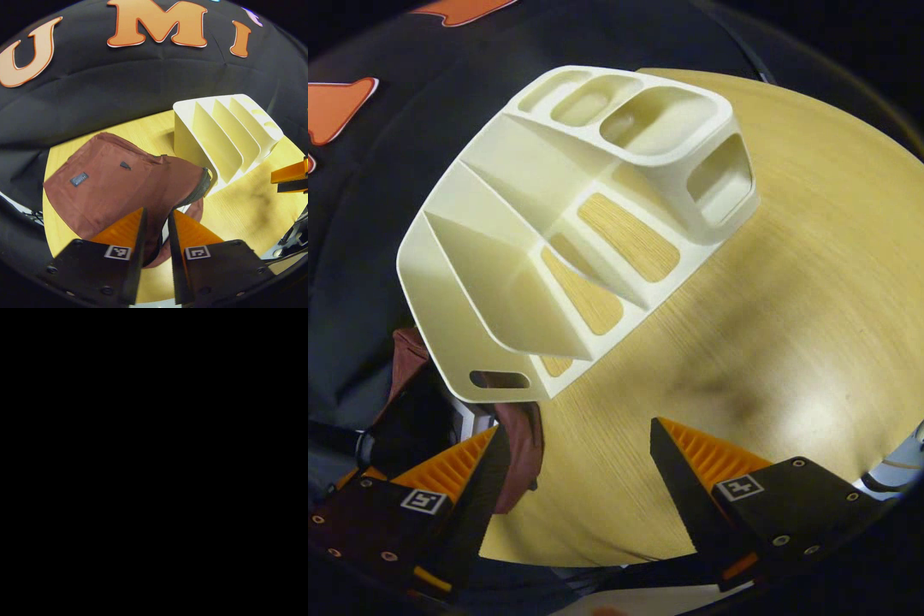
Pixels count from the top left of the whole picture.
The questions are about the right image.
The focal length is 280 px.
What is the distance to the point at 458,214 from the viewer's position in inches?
11.34

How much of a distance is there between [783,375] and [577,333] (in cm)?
22.0

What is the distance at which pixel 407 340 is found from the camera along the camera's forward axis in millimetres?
383

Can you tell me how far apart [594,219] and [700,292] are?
18.2 cm

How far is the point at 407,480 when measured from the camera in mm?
60

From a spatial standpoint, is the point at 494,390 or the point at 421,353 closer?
the point at 494,390

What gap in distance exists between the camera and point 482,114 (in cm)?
32.8

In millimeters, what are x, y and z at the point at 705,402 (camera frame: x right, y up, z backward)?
(82, -92, -220)

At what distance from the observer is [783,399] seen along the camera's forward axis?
0.185 metres

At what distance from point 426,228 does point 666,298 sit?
0.297m

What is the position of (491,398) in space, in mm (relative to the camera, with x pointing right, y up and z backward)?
(-122, -104, -241)

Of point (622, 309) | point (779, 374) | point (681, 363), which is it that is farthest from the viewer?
point (622, 309)

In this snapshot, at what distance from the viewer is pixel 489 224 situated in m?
0.325

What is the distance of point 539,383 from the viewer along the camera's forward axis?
31.5 cm

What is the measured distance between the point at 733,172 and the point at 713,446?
25.4 cm

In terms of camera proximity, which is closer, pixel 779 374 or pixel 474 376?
pixel 779 374

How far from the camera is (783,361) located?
0.194 meters

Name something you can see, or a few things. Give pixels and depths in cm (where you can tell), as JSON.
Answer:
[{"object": "schoolbag", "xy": [522, 436], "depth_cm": 27.7}, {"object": "bookshelf", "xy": [565, 239]}]
